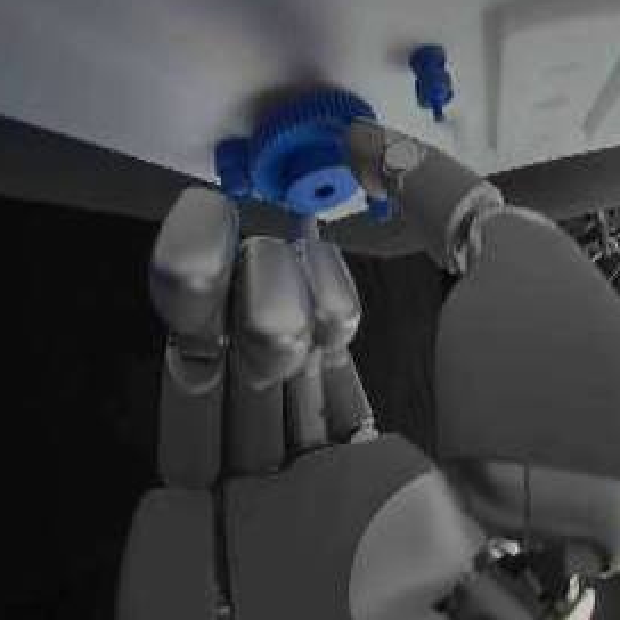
Is the camera more than 200 millimeters away from the small blue peg located at 431,69?
Answer: no
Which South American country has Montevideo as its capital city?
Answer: Montevideo is the capital city of Uruguay.
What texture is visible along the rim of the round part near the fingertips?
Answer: The rim is lined with evenly spaced ridges resembling gear teeth.
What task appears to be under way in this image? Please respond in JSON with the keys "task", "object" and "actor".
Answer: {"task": "grasping or manipulating a part", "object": "blue toothed wheel", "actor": "robotic hand"}
Does the surface at 276,160 or the surface at 352,10 sit farther from the camera?
Answer: the surface at 276,160
am i right that the surface at 245,10 is further from camera than the point located at 308,158
Answer: no
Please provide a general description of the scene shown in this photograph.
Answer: A grey robotic hand with jointed fingers reaches upward towards a blue, toothed wheel-like part at the edge of a pale surface. Other small blue parts are visible nearby, including one standing apart towards the upper right. The area beneath the pale surface is largely dark.
